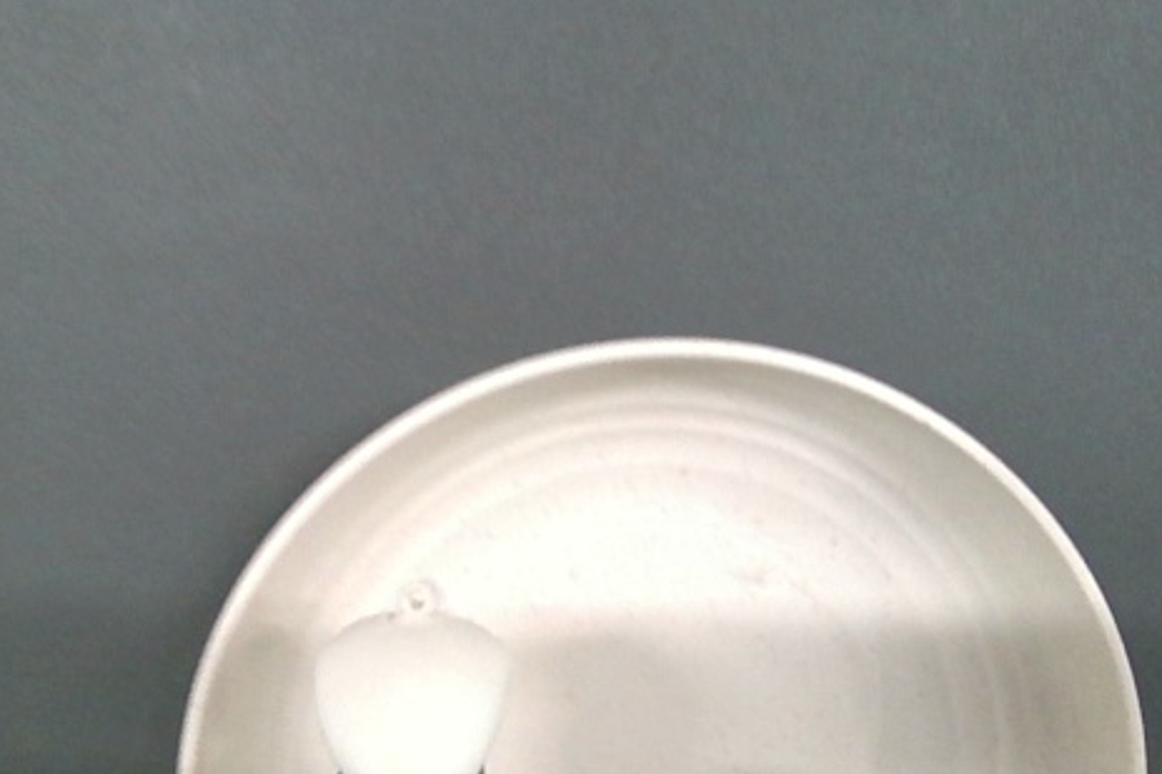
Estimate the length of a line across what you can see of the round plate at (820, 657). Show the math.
Actual size: about 18.1 cm
Edges: (250, 566), (1141, 743)
Size in pixels = sqrt((1141 - 250)^2 + (743 - 566)^2) = 908 px
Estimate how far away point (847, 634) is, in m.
0.217
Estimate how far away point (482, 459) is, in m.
0.206
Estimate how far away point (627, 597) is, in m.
0.218
